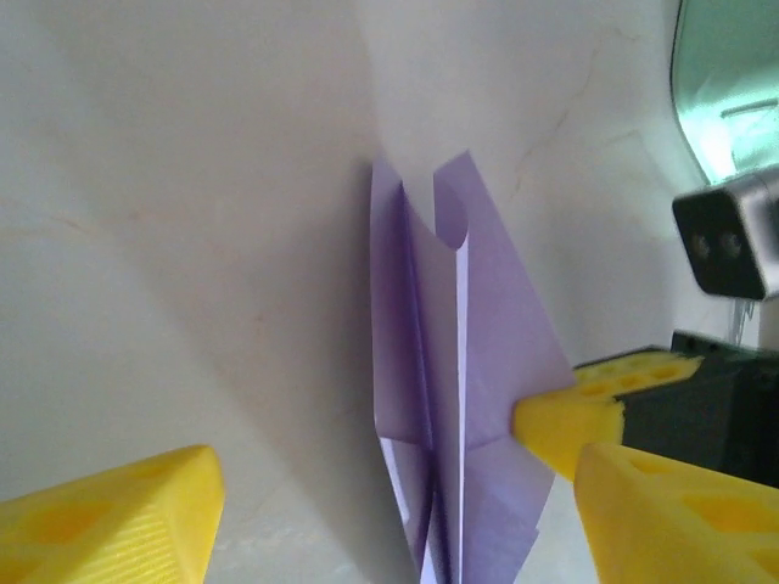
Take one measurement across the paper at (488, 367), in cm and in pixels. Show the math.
Real size ≈ 7.1 cm
Edge pixels: (374, 372), (569, 365)
Size in the image = sqrt((569 - 374)^2 + (372 - 365)^2) = 195 px
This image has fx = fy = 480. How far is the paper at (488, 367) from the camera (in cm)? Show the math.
Distance = focal length * real size / size in the image = 480 * 7.1 / 195 = 17.5 cm
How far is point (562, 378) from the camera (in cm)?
17.4
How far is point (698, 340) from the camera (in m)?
0.197
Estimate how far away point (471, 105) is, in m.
0.201
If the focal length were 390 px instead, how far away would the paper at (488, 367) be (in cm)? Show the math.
Distance = focal length * real size / size in the image = 390 * 7.1 / 195 = 14.2 cm
